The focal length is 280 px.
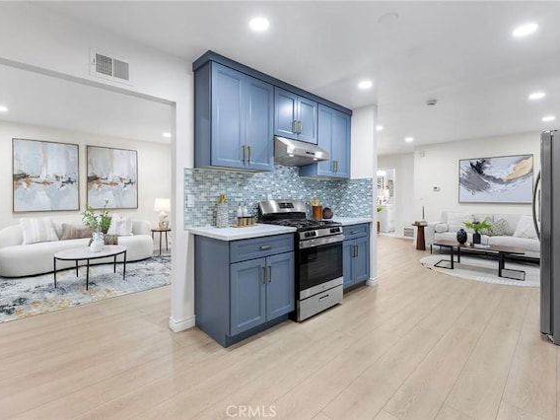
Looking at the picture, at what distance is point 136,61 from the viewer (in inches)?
92.9

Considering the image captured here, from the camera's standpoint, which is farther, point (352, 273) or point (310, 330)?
point (352, 273)

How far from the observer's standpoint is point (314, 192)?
161 inches

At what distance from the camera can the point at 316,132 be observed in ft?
11.9

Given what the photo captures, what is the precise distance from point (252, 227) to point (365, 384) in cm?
162

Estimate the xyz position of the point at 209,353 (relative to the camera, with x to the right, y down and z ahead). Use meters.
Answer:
(-0.56, 1.13, 2.23)

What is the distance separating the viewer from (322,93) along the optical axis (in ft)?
11.6

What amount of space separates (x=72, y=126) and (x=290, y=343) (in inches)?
215

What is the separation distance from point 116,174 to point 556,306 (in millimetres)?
6996

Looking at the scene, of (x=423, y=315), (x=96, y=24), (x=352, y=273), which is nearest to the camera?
(x=96, y=24)

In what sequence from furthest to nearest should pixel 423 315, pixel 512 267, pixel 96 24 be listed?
1. pixel 512 267
2. pixel 423 315
3. pixel 96 24

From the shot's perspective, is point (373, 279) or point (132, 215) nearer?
point (373, 279)

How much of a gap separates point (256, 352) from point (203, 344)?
0.47 m

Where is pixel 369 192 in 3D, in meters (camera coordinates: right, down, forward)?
(1.27, -0.25, 4.01)

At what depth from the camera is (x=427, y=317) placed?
287 centimetres

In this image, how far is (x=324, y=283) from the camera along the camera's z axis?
305 centimetres

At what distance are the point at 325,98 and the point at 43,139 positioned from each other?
16.8ft

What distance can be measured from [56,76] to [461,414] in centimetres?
342

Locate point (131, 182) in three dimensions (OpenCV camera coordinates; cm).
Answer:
(-328, -60, 623)

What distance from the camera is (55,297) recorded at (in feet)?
11.3

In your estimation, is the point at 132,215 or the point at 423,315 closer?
the point at 423,315

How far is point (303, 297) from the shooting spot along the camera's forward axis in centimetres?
279

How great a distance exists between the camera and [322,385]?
184 centimetres
